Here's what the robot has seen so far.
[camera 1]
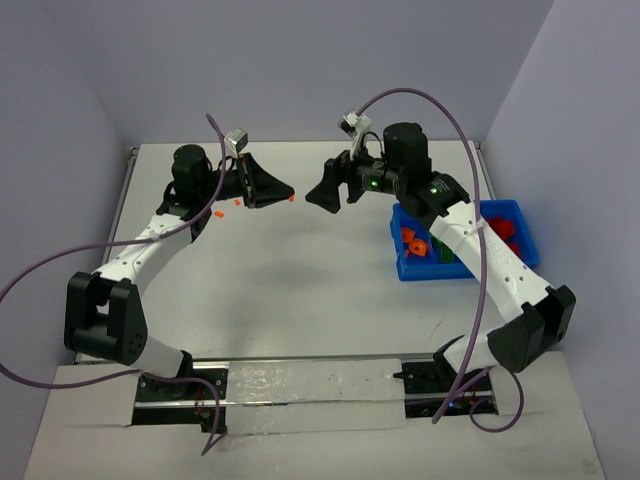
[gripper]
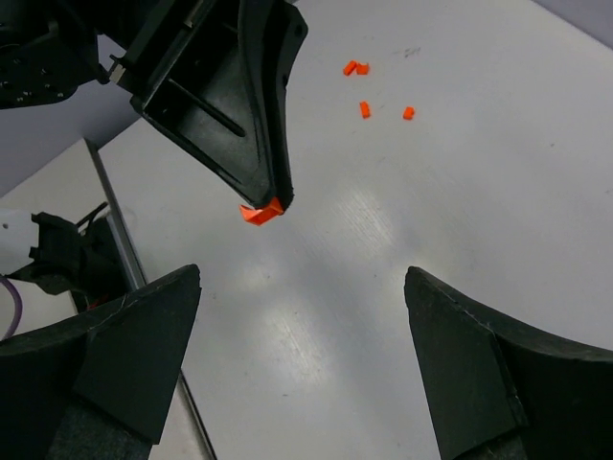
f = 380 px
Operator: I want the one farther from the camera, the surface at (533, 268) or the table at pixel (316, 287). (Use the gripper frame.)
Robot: The table at pixel (316, 287) is the more distant one.
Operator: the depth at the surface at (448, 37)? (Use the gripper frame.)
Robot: Its depth is about 556 millimeters.
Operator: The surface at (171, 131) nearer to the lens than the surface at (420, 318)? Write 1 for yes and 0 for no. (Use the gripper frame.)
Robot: 0
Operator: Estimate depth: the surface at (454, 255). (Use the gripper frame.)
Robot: Maybe 446 millimeters.
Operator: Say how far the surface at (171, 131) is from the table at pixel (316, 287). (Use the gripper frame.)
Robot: About 324 millimeters.
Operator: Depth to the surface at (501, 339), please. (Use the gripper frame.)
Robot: Roughly 77 millimeters.
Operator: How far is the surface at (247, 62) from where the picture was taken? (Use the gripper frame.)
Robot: 184 millimeters.
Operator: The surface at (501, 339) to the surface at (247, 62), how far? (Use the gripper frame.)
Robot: About 166 millimeters.
